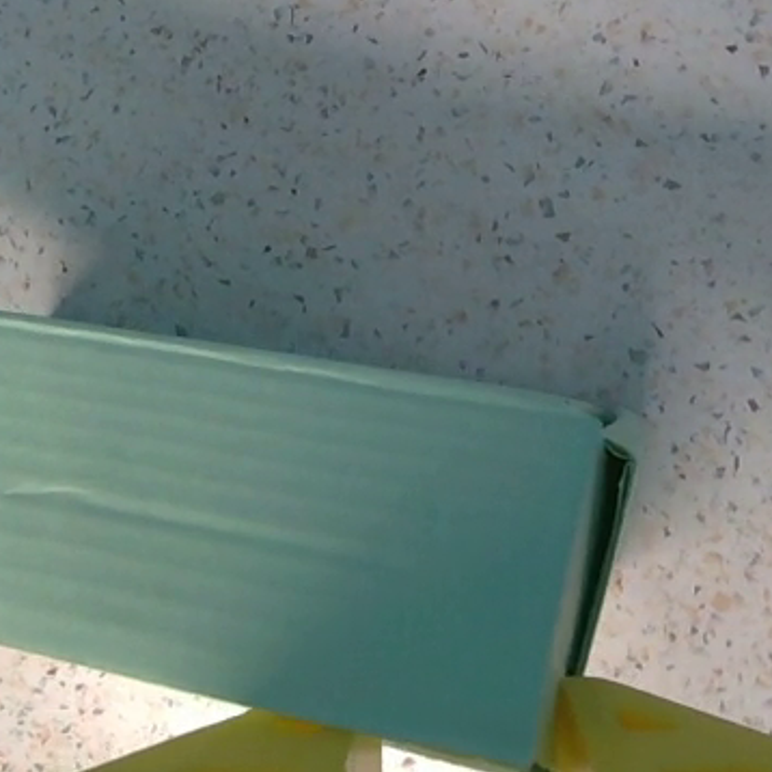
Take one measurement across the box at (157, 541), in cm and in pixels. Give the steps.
Actual span ≈ 3.8 cm
Opposite edges: (127, 673), (204, 343)
Span in the image = √((204 - 127)² + (673 - 343)²) = 339 px
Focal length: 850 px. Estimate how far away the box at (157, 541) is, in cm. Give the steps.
Distance from the camera = focal length × actual span / span in the image = 850 × 3.8 / 339 = 9.5 cm
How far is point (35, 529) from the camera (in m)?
0.096
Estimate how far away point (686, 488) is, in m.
0.192
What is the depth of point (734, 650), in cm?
19.2
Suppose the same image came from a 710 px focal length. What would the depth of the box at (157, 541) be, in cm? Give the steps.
Distance from the camera = focal length × actual span / span in the image = 710 × 3.8 / 339 = 8.0 cm
